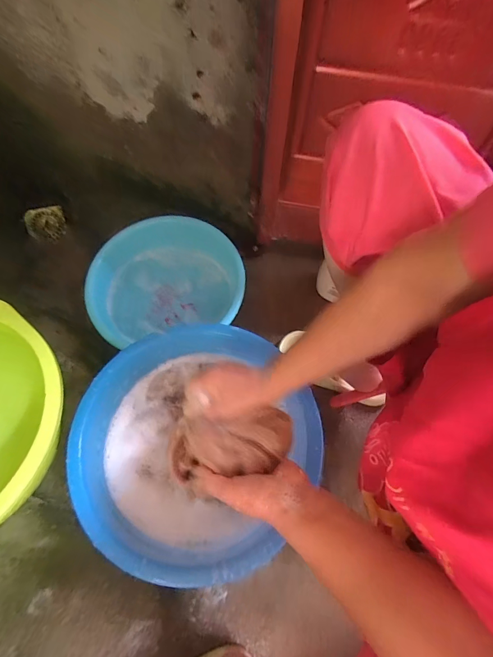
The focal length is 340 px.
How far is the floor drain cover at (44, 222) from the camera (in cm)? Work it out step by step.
Opposite edges: (23, 222), (66, 222)
True span ≈ 12.3 cm
Span in pixels = 66 − 23 = 43 px
Depth = focal length × true span / span in pixels = 340 × 12.3 / 43 = 97.3 cm
